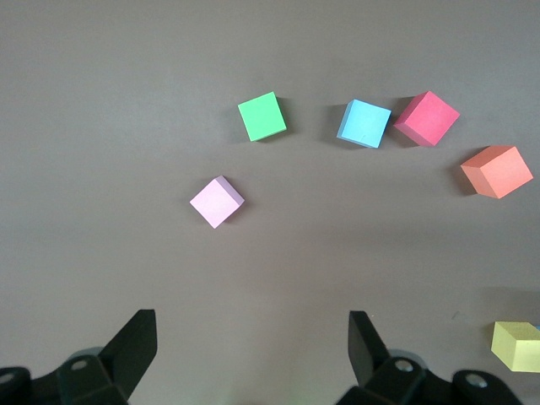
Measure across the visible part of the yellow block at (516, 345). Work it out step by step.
Physical span ≈ 8.4 cm
Edges: (515, 370), (517, 322)
Span in pixels = √((517 - 515)² + (370 - 322)²) = 48 px
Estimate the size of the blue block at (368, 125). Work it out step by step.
Physical span ≈ 6.4 cm
Edges: (343, 117), (383, 130)
Span in pixels = √((383 - 343)² + (130 - 117)²) = 42 px
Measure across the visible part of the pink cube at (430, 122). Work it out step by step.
Physical span ≈ 7.1 cm
Edges: (409, 105), (444, 133)
Span in pixels = √((444 - 409)² + (133 - 105)²) = 45 px
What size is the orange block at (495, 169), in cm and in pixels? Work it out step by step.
Physical span ≈ 8.0 cm
Edges: (484, 150), (510, 192)
Span in pixels = √((510 - 484)² + (192 - 150)²) = 49 px
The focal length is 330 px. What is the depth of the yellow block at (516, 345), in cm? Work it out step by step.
Distance = focal length · physical span / span in pixels = 330 · 8.4 / 48 = 57.8 cm
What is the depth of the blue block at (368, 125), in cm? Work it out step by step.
Distance = focal length · physical span / span in pixels = 330 · 6.4 / 42 = 50.3 cm
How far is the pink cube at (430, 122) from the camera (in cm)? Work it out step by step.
Distance = focal length · physical span / span in pixels = 330 · 7.1 / 45 = 52.1 cm
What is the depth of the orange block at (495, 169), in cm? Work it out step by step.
Distance = focal length · physical span / span in pixels = 330 · 8.0 / 49 = 53.9 cm
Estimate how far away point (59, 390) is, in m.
0.096
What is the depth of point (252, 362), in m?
0.660
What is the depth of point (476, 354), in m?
0.632
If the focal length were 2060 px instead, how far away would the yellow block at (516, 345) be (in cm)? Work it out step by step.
Distance = focal length · physical span / span in pixels = 2060 · 8.4 / 48 = 360.5 cm
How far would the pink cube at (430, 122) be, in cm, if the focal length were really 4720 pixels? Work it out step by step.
Distance = focal length · physical span / span in pixels = 4720 · 7.1 / 45 = 744.7 cm
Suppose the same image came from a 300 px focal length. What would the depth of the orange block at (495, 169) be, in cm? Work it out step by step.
Distance = focal length · physical span / span in pixels = 300 · 8.0 / 49 = 49.0 cm
